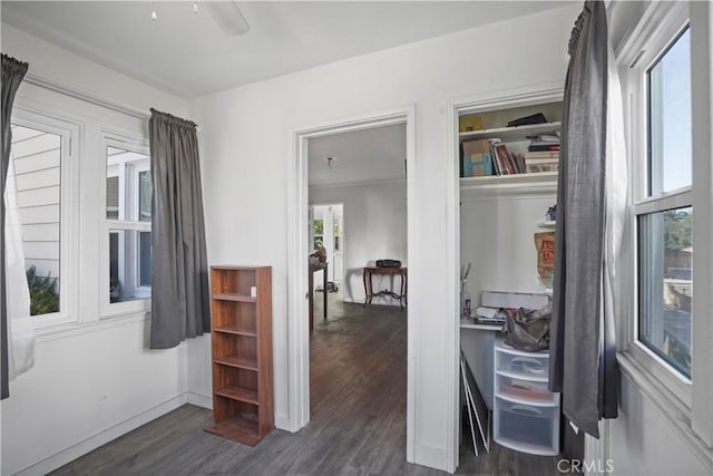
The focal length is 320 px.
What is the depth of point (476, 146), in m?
2.175
